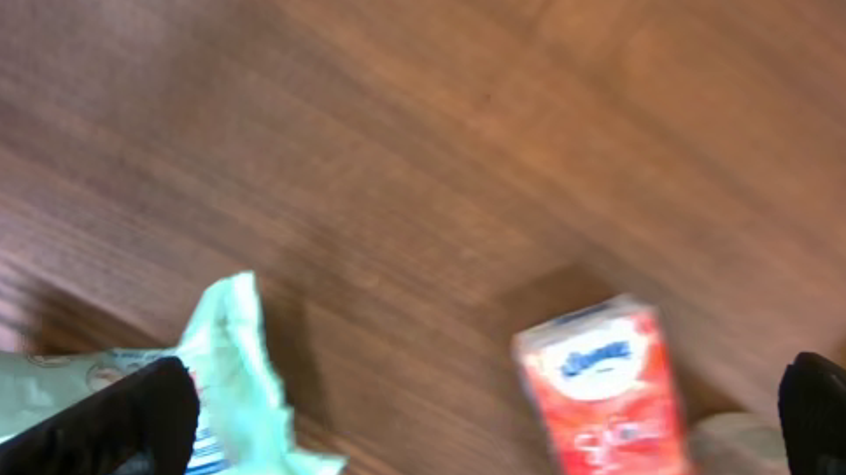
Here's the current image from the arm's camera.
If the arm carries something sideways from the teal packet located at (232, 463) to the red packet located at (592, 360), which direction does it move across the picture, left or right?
Right.

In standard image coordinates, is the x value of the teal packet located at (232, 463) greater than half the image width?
No.

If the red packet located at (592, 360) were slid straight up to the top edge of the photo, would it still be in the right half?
Yes.

